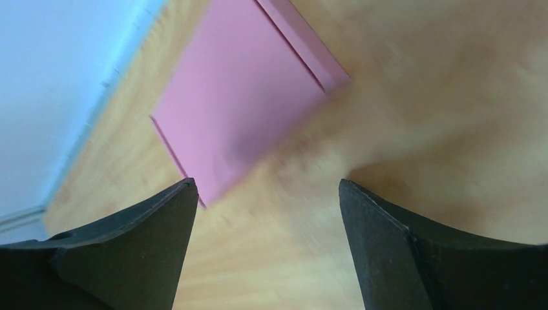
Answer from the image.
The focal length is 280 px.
For pixel [298, 19] and pixel [527, 54], how much farther from the camera is the first?
A. 10 cm
B. 3 cm
C. 7 cm
D. 5 cm
D. 5 cm
Tell me how far into the scene pixel [167, 174] sits, measured from the camera.
A. 26 cm
B. 14 cm
A. 26 cm
depth of pixel [181, 183]
A. 14 cm
B. 23 cm
A. 14 cm
How big is the depth gap between pixel [292, 278] and pixel [395, 128]?
A. 6 cm
B. 3 cm
C. 2 cm
A. 6 cm
please estimate depth for pixel [61, 33]
A. 14 cm
B. 23 cm
B. 23 cm
